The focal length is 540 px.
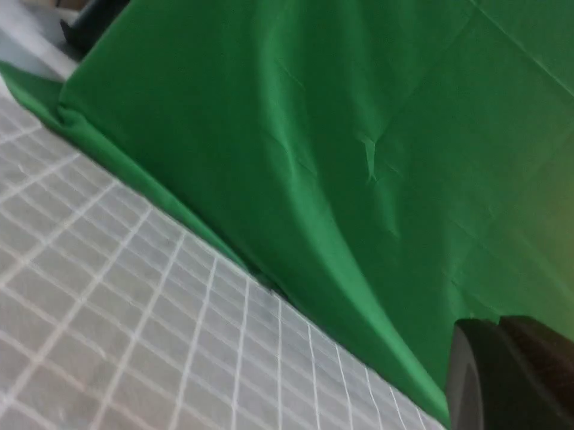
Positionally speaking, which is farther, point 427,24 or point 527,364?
point 427,24

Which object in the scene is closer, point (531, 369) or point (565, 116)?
point (531, 369)

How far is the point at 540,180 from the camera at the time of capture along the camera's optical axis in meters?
0.516

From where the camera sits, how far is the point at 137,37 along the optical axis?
19.87 inches

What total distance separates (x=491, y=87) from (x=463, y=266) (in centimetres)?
17.7

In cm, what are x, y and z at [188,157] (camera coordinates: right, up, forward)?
(-9.7, 5.7, 53.5)

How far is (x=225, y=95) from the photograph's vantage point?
0.508m

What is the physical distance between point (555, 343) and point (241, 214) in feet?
1.484

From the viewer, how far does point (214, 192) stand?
54.3 cm

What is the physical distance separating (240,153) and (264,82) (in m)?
0.071

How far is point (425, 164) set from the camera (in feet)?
1.704

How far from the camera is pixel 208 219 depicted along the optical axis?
55.6 centimetres

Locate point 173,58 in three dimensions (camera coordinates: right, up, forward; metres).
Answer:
(-0.106, 0.145, 0.505)

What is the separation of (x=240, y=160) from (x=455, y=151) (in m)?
0.205

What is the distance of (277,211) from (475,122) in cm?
20.4

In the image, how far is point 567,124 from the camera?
499mm

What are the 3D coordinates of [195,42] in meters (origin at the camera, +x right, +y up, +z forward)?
(-0.084, 0.158, 0.498)

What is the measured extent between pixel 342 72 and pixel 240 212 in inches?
6.61

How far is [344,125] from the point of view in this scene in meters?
0.513

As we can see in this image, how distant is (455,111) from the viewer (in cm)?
50.3

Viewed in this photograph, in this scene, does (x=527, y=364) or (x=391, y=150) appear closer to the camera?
(x=527, y=364)
